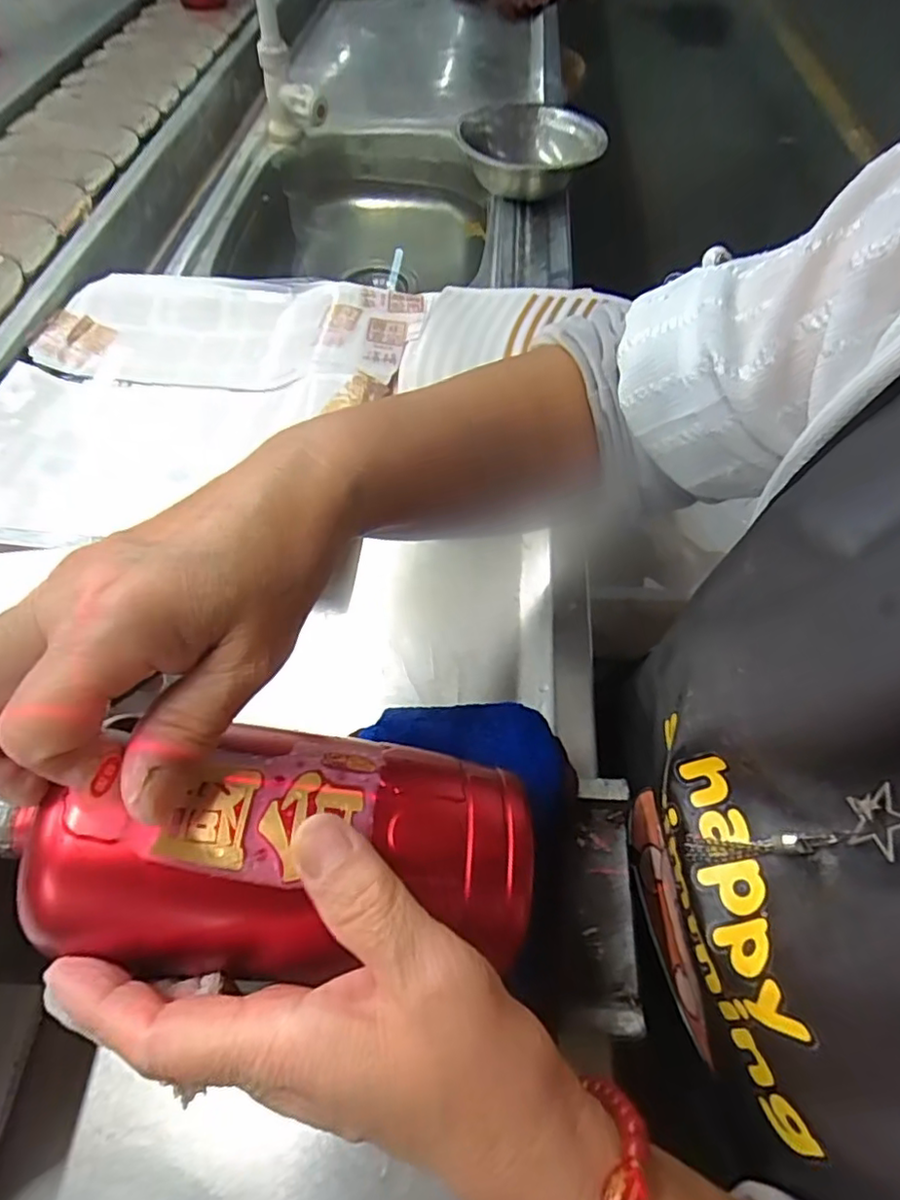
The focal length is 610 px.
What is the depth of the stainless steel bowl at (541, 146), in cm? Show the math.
Opposite edges: (457, 142), (608, 142)
True size ≈ 16.9 cm
Apparent size = 608 − 457 = 151 px
Distance = focal length × true size ÷ apparent size = 610 × 16.9 ÷ 151 = 68.3 cm
